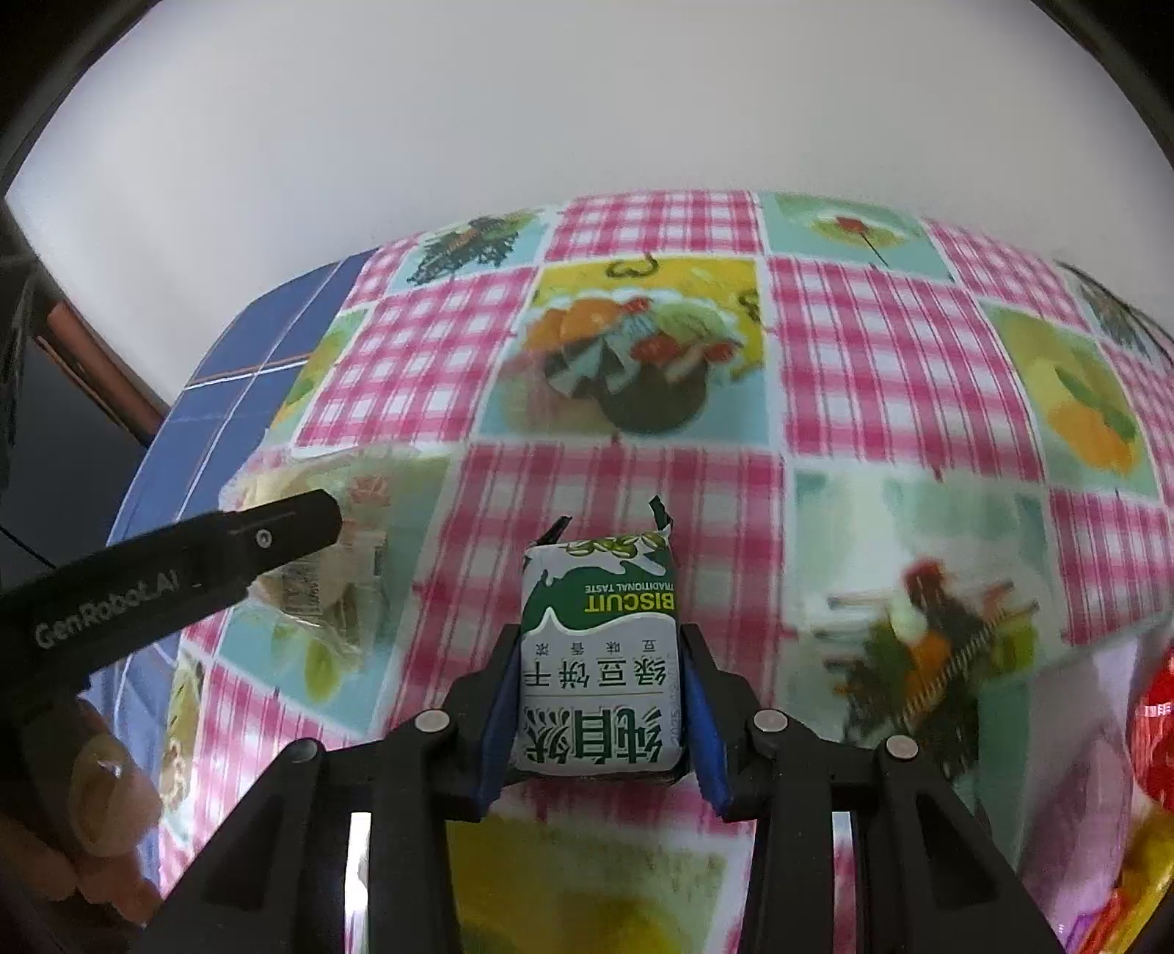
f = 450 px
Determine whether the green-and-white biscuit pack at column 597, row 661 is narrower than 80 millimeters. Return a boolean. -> True
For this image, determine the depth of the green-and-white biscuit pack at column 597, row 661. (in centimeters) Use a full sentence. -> The camera sees the green-and-white biscuit pack at column 597, row 661 at a depth of 9.9 centimeters.
